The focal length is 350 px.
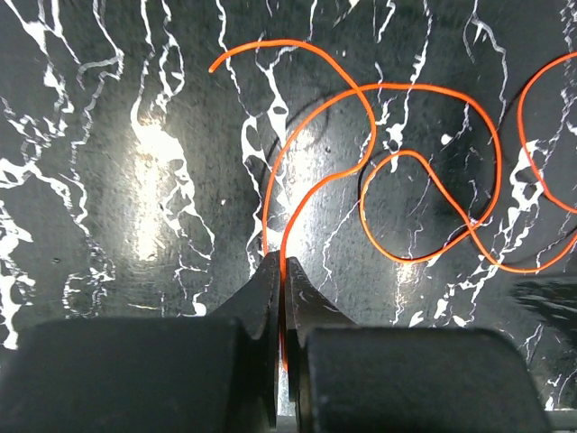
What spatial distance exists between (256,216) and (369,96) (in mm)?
89

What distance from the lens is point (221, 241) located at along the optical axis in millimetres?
198

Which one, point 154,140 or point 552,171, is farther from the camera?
point 552,171

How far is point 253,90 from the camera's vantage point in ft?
0.585

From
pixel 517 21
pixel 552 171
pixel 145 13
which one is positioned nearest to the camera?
pixel 145 13

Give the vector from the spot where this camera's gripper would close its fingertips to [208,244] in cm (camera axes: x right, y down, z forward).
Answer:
(-4.4, -0.5, 4.9)

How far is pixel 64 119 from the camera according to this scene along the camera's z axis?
169mm

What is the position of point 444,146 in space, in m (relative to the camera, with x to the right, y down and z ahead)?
(0.089, -0.042, 0.202)

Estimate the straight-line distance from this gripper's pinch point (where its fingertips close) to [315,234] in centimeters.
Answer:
6.0

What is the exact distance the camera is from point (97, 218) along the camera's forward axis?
0.185 m

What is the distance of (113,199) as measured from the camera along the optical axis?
18.3 centimetres

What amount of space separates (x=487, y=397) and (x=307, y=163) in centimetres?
17.0

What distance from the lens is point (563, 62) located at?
19.8cm

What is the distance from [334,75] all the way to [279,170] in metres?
0.057

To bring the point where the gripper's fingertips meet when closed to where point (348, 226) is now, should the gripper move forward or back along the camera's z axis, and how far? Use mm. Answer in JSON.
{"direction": "forward", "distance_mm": 58}

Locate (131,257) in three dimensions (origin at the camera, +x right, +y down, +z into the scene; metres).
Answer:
(-0.088, 0.021, 0.194)

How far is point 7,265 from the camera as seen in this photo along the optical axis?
185mm

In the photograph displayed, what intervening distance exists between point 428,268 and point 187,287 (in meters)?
0.150

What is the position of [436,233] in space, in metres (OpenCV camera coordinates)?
(0.091, 0.008, 0.217)

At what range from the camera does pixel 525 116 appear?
20.4 cm

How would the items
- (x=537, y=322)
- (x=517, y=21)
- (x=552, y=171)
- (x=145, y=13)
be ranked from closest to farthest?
(x=145, y=13)
(x=517, y=21)
(x=552, y=171)
(x=537, y=322)

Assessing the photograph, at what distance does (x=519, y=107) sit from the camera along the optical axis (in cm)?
20.0

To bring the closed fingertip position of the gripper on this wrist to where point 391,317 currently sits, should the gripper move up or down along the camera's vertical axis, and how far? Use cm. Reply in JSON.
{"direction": "down", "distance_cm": 4.5}

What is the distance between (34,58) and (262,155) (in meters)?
0.114

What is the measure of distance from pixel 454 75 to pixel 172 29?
0.149m

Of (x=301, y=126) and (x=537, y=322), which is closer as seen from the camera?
(x=301, y=126)
